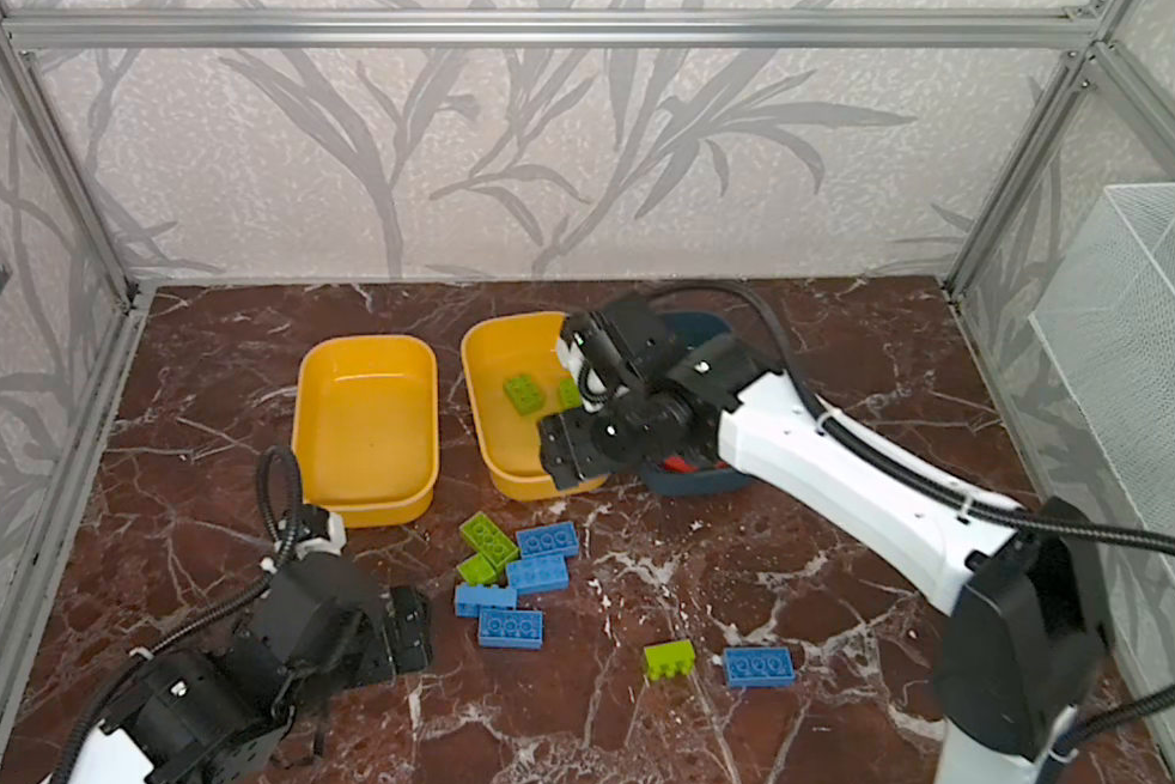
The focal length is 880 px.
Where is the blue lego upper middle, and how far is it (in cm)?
(534, 570), 93.9 cm
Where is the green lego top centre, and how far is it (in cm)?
(492, 547), 95.3 cm
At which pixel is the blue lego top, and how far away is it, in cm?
(540, 541), 95.5 cm
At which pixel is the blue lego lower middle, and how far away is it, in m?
(498, 627), 0.901 m
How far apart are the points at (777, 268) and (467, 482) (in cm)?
56.7
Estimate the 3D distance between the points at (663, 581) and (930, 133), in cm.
64.8
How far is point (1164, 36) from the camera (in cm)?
90.3
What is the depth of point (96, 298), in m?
1.229
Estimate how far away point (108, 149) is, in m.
1.096
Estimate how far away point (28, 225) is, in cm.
105.6
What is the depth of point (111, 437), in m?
1.074
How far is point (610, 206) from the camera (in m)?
1.184
